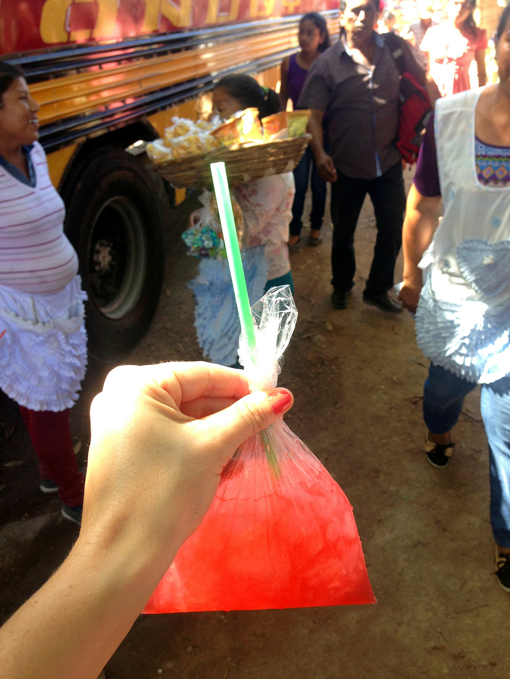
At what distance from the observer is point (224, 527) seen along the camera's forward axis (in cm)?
101

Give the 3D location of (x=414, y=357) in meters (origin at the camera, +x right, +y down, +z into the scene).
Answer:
(1.05, 0.12, 3.20)

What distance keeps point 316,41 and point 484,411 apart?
3587 mm

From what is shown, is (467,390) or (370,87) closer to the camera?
(467,390)

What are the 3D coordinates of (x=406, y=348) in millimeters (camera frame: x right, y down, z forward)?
(1030, 62, 3291)

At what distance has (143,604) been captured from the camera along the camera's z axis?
0.74 m

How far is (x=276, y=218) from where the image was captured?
2330 mm

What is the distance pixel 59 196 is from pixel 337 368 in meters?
1.94

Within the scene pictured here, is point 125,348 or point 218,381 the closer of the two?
point 218,381

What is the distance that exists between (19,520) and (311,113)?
2.72 metres

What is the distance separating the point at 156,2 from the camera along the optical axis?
3016 mm

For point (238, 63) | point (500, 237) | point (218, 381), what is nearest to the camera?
point (218, 381)

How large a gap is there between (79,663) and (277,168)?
1818mm

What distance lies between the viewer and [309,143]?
3.44 meters

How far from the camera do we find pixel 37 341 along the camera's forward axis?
178cm

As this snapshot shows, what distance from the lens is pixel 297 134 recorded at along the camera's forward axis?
6.64 ft

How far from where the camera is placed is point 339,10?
22.6 ft

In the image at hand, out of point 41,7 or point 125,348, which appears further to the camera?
point 125,348

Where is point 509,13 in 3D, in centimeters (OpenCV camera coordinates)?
(80, -103, 152)

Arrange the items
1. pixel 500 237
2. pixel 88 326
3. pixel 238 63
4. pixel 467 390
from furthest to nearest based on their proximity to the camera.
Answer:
pixel 238 63
pixel 88 326
pixel 467 390
pixel 500 237

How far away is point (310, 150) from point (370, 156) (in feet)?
3.79

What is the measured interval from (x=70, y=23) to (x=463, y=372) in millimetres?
2436

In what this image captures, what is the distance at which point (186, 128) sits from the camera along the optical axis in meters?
1.99
